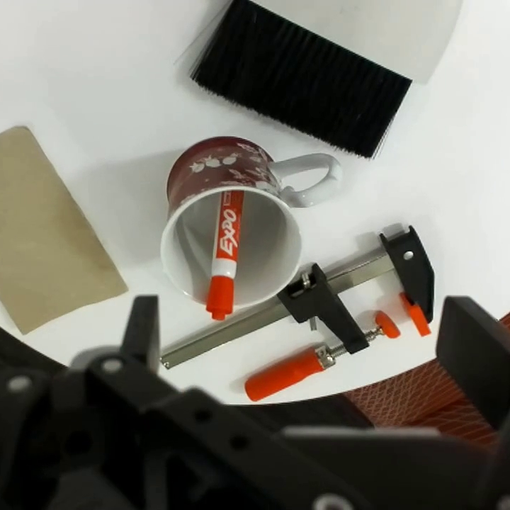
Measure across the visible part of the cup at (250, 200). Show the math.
Real size ≈ 10.3 cm
Edges: (235, 283), (260, 147)
Size in pixels = √((260 - 235)² + (283 - 147)²) = 138 px
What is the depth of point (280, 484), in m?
0.073
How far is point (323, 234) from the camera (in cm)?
43.7
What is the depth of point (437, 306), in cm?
48.5
